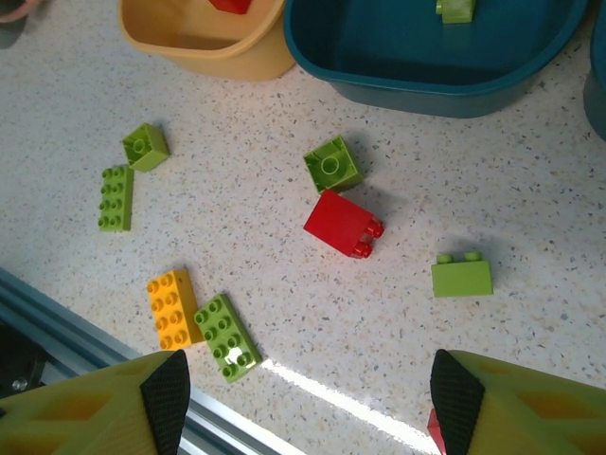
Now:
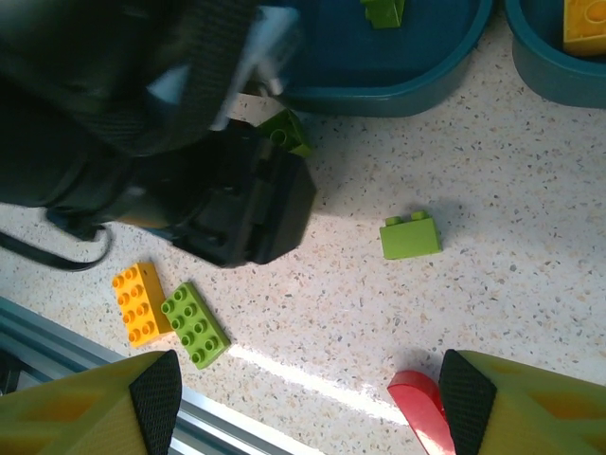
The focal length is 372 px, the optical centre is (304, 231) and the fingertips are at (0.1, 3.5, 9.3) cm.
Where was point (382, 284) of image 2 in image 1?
[424, 318]
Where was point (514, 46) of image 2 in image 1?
[586, 90]
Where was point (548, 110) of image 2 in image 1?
out of view
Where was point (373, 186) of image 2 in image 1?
[422, 217]
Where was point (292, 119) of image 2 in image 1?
[344, 147]
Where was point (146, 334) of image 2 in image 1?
[178, 343]
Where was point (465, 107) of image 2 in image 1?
[525, 147]
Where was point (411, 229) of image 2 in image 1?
[463, 269]
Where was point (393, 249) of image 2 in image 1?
[444, 289]
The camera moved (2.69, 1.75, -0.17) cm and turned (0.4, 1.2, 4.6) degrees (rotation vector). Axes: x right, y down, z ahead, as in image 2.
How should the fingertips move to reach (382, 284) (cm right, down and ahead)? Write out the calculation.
In image 1: (424, 318)
Lens distortion: small
With the camera's turn undone = (424, 318) rotated by (-0.4, -1.2, -4.6) degrees = (422, 311)
Disparity in x = 422 − 382 = 40 px
Pixels from centre = 422 − 304 = 118 px
Depth = (focal length × move right − pixels from centre × move ahead) / disparity = (372 × 2.69 − 118 × (-0.17)) / 40 = (1000.68 − (-20.06)) / 40 = 1020.74 / 40 = 25.5 cm
Right of the camera = (x − centre x) × depth / focal length = (382 − 304) × 25.5 / 372 = 5.3 cm
Down from the camera = (y − centre y) × depth / focal length = (284 − 231) × 25.5 / 372 = 3.6 cm
From the fingertips = (right, down, depth) − fingertips = (5.3, 3.6, 25.5) − (0.1, 3.5, 9.3) = (5.2, 0.1, 16.2) cm
If I closed now, would that point be between the fingertips? no
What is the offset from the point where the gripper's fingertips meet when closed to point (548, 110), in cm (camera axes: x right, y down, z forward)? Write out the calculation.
In image 1: out of view, so can't triangulate
Estimated depth ≈ 21.9 cm
Right of the camera ≈ 14.6 cm
Down from the camera ≈ -7.2 cm
From the fingertips = (right, down, depth) − fingertips = (14.6, -7.2, 21.9) − (0.1, 3.5, 9.3) = (14.5, -10.7, 12.6) cm
If I closed now, would that point be between the fingertips? no
